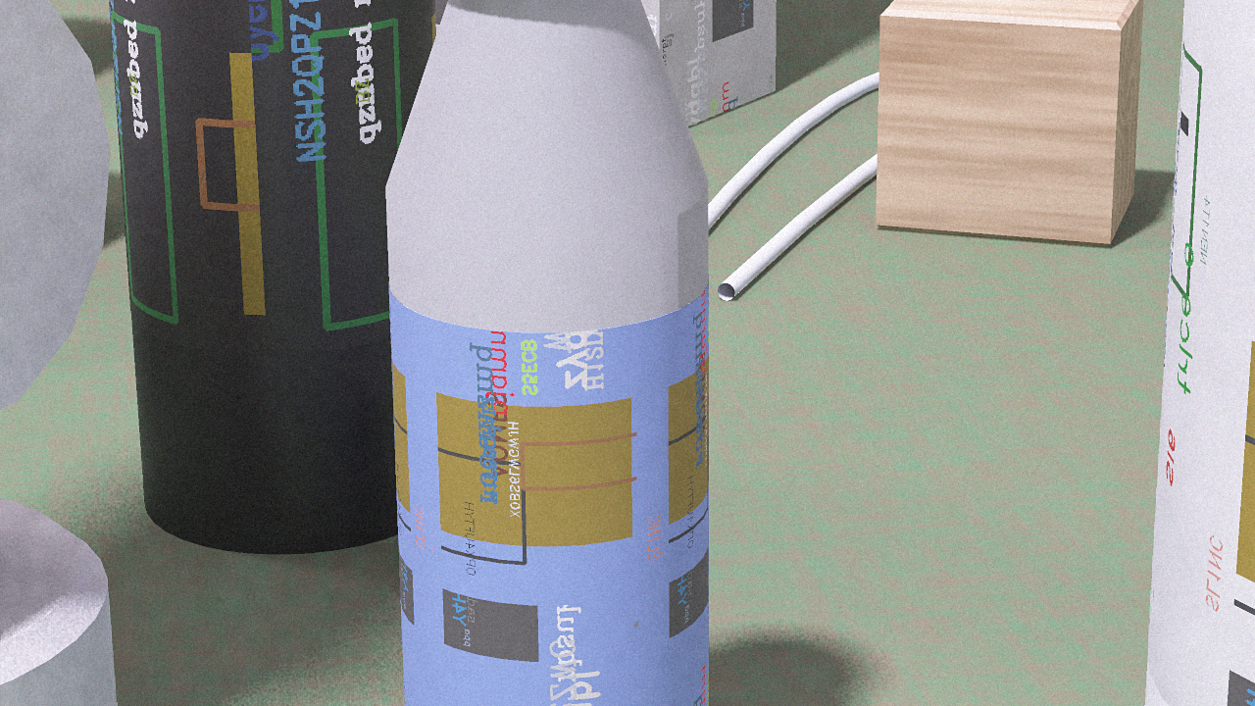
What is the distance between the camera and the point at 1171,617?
16.01 inches

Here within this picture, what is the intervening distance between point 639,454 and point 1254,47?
0.109 metres

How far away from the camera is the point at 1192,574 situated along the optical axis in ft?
1.306

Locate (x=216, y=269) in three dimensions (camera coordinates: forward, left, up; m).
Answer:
(0.541, 0.075, 0.015)

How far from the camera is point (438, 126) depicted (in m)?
0.416

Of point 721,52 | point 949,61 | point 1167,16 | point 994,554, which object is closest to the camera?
point 994,554

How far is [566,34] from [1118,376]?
0.871 ft

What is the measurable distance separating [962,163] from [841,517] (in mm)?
180

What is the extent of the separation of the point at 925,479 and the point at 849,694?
97 mm

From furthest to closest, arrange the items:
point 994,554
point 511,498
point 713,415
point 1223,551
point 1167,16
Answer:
point 1167,16 → point 713,415 → point 994,554 → point 511,498 → point 1223,551

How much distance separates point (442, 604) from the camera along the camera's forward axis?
43.6 centimetres

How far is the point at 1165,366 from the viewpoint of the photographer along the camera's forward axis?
1.340ft

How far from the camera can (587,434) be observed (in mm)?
421

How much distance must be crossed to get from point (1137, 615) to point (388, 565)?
0.138 metres

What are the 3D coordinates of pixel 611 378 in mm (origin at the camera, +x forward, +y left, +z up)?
(419, 2, -4)

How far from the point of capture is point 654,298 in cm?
41.9

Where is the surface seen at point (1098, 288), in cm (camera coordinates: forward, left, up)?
(69.9, -11.1, 1.5)

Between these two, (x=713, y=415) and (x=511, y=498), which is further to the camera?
(x=713, y=415)

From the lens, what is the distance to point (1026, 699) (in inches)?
19.68

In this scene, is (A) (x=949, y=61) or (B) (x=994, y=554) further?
(A) (x=949, y=61)

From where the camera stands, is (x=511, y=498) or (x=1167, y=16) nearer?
(x=511, y=498)

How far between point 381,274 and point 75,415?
0.362ft

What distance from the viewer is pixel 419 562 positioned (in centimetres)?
43.8
